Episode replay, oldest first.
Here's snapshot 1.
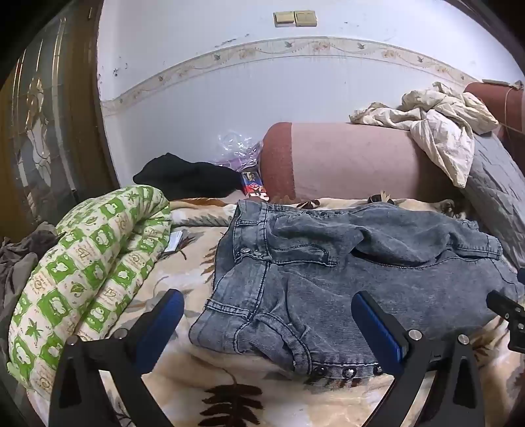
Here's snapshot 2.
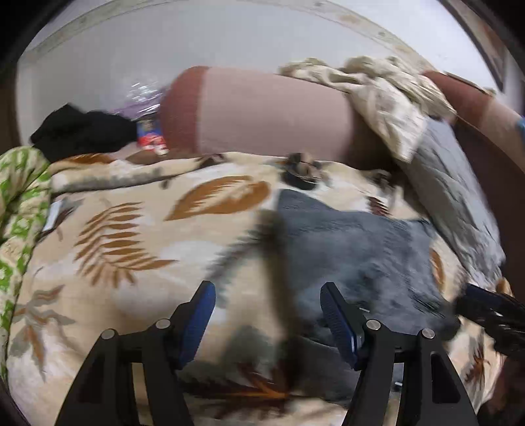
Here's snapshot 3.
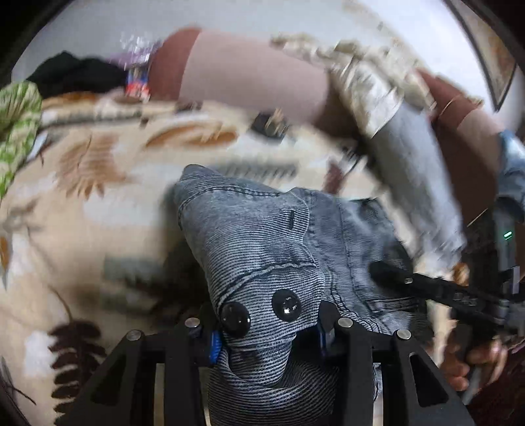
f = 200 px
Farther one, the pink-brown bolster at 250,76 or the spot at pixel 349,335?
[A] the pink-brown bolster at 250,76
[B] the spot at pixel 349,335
[A] the pink-brown bolster at 250,76
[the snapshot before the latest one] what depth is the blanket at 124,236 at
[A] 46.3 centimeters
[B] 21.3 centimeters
[B] 21.3 centimeters
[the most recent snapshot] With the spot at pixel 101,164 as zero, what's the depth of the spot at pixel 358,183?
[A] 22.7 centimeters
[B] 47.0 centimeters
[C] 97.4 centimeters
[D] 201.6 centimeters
[A] 22.7 centimeters
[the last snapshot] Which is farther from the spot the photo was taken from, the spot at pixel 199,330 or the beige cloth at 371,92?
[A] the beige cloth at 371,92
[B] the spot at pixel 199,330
[A] the beige cloth at 371,92
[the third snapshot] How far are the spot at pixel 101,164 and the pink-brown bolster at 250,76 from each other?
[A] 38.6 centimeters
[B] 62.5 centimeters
[A] 38.6 centimeters
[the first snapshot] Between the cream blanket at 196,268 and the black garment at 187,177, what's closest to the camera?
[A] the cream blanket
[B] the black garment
[A] the cream blanket
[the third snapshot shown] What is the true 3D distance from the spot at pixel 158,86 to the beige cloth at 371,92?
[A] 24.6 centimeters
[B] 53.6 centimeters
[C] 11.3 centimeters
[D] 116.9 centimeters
[B] 53.6 centimeters
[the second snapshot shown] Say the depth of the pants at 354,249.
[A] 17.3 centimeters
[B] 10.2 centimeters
[A] 17.3 centimeters
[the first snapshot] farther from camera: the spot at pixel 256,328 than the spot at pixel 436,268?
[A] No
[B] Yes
[A] No
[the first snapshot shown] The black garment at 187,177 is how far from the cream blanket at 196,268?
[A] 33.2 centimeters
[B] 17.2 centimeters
[A] 33.2 centimeters
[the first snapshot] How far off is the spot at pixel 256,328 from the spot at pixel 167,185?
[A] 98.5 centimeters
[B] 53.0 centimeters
[B] 53.0 centimeters
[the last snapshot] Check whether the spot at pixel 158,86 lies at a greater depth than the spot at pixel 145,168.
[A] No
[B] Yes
[B] Yes
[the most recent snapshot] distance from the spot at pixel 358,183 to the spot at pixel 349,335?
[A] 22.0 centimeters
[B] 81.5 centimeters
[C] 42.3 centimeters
[C] 42.3 centimeters
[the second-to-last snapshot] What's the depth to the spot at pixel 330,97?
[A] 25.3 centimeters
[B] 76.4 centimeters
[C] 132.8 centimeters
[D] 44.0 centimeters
[D] 44.0 centimeters
